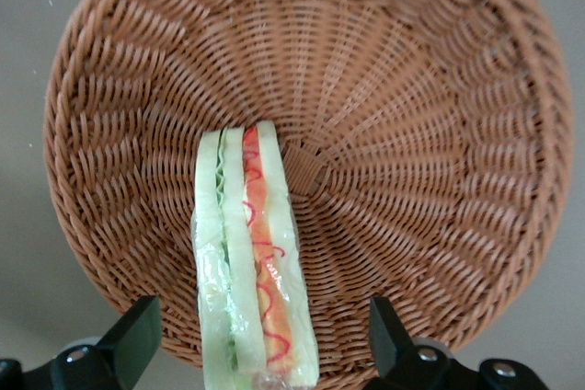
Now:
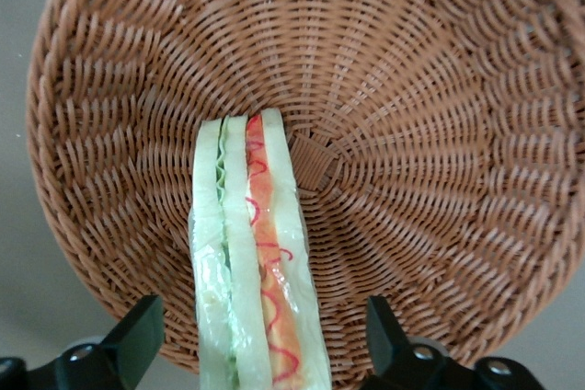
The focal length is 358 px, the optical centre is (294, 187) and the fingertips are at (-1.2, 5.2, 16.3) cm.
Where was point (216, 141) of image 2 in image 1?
[216, 150]
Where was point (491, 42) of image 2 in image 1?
[462, 63]
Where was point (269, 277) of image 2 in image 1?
[263, 271]
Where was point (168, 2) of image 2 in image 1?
[173, 25]
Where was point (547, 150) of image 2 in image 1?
[512, 158]
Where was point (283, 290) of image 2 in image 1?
[276, 282]
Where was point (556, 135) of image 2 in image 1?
[520, 145]
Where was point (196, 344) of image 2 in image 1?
[196, 338]
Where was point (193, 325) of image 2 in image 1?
[193, 320]
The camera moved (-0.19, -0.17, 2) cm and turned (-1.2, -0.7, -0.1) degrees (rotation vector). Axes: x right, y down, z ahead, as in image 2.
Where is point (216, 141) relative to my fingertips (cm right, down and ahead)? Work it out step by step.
In image 1: (216, 150)
Lens distortion: small
With the camera's turn undone = (216, 150) rotated by (1.2, 0.7, 0.1) degrees = (220, 142)
Shift in x = 220 − 216 = 4 px, too small to triangulate
Estimated depth ≈ 19.0 cm
Right of the camera = (x − centre x) × depth / focal length = (216 − 294) × 19.0 / 358 = -4.1 cm
Down from the camera = (y − centre y) × depth / focal length = (141 − 187) × 19.0 / 358 = -2.4 cm
Offset = (right, down, depth) − fingertips = (-4.1, -2.4, 19.0) − (-1.2, 5.2, 16.3) = (-2.9, -7.6, 2.7) cm
Would the fingertips close on that exact spot? no
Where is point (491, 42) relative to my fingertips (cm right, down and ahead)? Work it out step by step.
In image 1: (462, 63)
Lens distortion: small
With the camera's turn undone = (462, 63) rotated by (1.2, 0.7, 0.1) degrees = (469, 54)
Shift in x = 469 − 491 = -22 px
Pixels from centre = 469 − 294 = 175 px
Depth = (focal length × move right − pixels from centre × move ahead) / shift = (358 × (-0.19) − 175 × 2) / (-22) = (-68.02 − 350) / (-22) = -418.02 / (-22) = 19.0 cm
Right of the camera ≈ 10.6 cm
Down from the camera ≈ -7.8 cm
Offset = (right, down, depth) − fingertips = (10.6, -7.8, 19.0) − (-1.2, 5.2, 16.3) = (11.8, -13.0, 2.7) cm
Would the fingertips close on that exact spot? no
